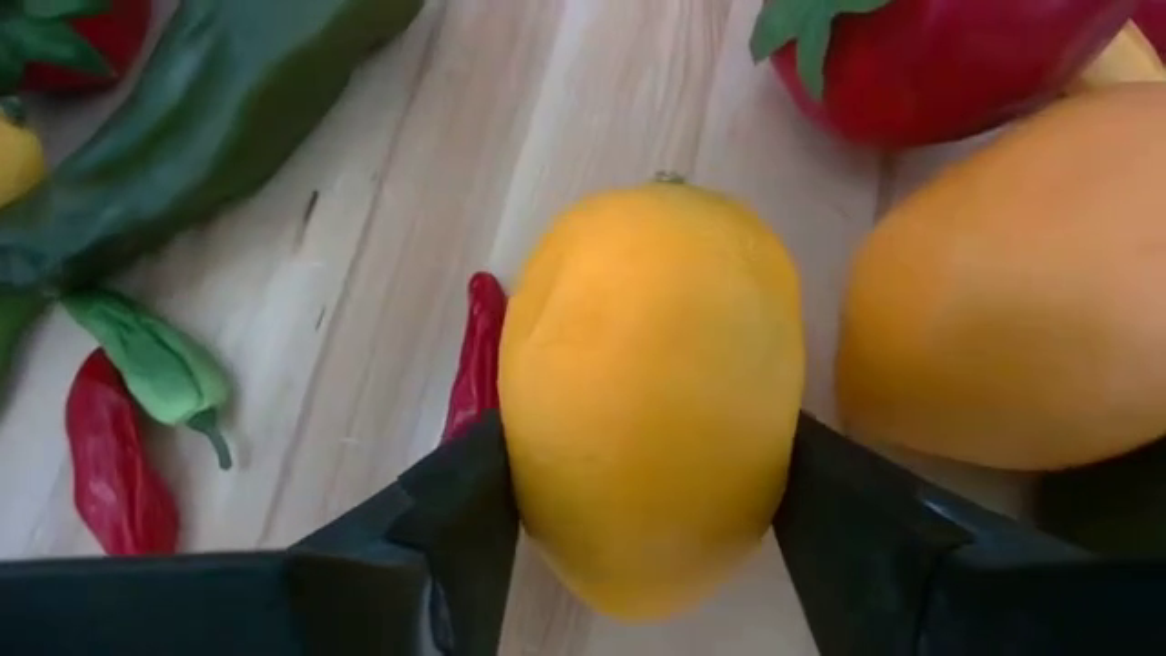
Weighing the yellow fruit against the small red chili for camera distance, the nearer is the yellow fruit.
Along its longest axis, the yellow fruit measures 7.2 cm.
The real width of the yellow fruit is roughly 4.6 cm.
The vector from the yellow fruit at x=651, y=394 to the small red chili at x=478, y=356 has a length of 6.0 cm.
